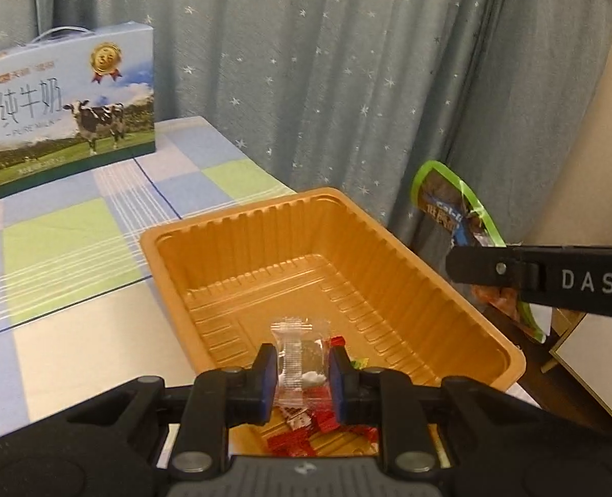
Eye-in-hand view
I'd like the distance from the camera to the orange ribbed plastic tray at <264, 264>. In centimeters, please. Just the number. 39.1
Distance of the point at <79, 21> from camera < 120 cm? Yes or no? yes
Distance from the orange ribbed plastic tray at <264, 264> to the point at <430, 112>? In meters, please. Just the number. 1.091
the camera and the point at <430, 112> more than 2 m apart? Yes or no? no
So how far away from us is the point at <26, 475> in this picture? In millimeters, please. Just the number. 44
